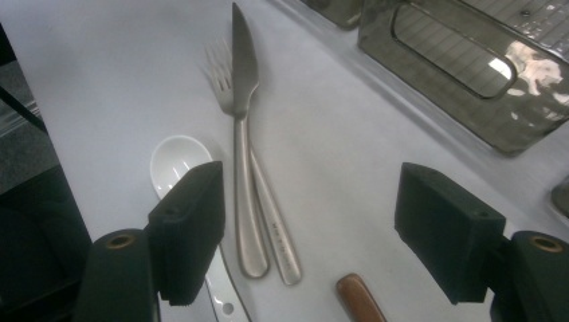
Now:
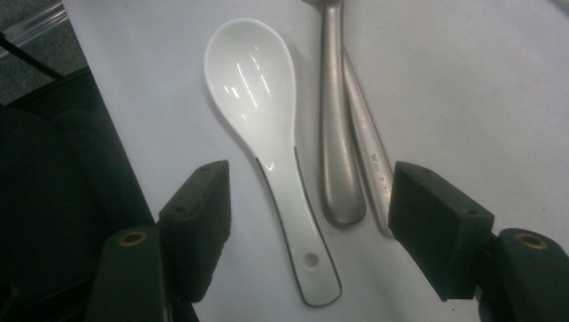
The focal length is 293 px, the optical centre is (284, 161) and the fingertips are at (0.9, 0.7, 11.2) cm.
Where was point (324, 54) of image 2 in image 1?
[236, 146]
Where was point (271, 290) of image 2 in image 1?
out of view
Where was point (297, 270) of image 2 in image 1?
[218, 317]
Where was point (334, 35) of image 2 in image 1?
[243, 132]
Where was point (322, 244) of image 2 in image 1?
[236, 296]
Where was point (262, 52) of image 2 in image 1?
[191, 158]
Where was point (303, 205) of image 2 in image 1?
[222, 267]
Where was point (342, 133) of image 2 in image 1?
[251, 208]
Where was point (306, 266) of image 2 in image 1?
[225, 314]
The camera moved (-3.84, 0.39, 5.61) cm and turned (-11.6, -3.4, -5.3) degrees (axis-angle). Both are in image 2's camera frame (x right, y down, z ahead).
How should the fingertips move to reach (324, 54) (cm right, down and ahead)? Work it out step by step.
Same point in image 1: (236, 146)
Lens distortion: small
With the camera's turn undone = (236, 146) rotated by (11.6, 3.4, 5.3) degrees = (257, 82)
Disparity in x = 257 - 324 = -67 px
Pixels from centre = 257 - 284 = -27 px
Depth = (focal length × move right - pixels from centre × move ahead) / disparity = (293 × (-3.84) - (-27) × 5.61) / (-67) = (-1125.12 - (-151.47)) / (-67) = -973.65 / (-67) = 14.5 cm
Right of the camera = (x - centre x) × depth / focal length = (324 - 284) × 14.5 / 293 = 2.0 cm
Down from the camera = (y - centre y) × depth / focal length = (54 - 161) × 14.5 / 293 = -5.3 cm
From the fingertips = (right, down, depth) - fingertips = (2.0, -5.3, 14.5) - (0.9, 0.7, 11.2) = (1.1, -6.0, 3.3) cm
If I closed now, would that point be between the fingertips? no
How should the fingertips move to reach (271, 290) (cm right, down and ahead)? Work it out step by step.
Same point in image 1: out of view, so can't triangulate
Depth by eye ≈ 12.9 cm
Right of the camera = (x - centre x) × depth / focal length = (271 - 284) × 12.9 / 293 = -0.6 cm
Down from the camera = (y - centre y) × depth / focal length = (290 - 161) × 12.9 / 293 = 5.7 cm
From the fingertips = (right, down, depth) - fingertips = (-0.6, 5.7, 12.9) - (0.9, 0.7, 11.2) = (-1.5, 5.0, 1.7) cm
If I closed now, would that point be between the fingertips? no
